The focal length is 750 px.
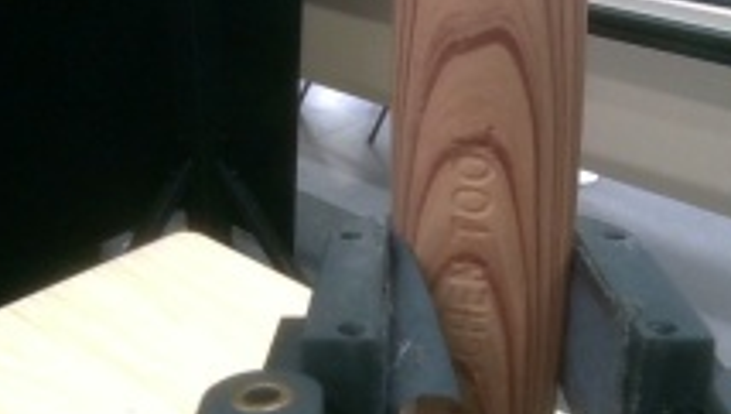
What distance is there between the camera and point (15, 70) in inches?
45.09

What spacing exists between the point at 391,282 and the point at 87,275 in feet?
2.102

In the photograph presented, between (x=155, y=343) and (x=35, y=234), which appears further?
(x=35, y=234)

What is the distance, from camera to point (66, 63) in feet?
4.011

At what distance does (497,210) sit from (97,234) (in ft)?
4.617

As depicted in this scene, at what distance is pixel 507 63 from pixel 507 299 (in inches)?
1.15

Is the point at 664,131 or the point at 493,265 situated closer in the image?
the point at 493,265

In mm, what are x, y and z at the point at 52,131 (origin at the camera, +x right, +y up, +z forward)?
(-506, 122, 1242)

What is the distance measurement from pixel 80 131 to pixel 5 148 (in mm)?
144

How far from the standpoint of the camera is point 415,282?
93 mm

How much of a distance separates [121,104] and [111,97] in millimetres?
29

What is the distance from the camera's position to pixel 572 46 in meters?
0.086

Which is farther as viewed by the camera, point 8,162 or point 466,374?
point 8,162

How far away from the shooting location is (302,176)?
92.31 inches

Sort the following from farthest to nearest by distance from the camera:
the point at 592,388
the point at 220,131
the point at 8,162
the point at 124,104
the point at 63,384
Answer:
the point at 220,131
the point at 124,104
the point at 8,162
the point at 63,384
the point at 592,388

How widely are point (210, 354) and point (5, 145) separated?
0.753 metres

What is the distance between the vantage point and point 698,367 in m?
0.072

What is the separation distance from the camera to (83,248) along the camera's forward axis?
4.514 feet

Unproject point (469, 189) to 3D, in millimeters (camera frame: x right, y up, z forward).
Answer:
(13, 2, 90)

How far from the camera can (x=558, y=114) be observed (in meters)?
0.087

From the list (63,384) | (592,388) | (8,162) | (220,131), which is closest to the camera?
(592,388)

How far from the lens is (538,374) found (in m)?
0.096

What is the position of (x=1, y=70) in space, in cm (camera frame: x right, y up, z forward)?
(-53.3, 20.1, 112.7)
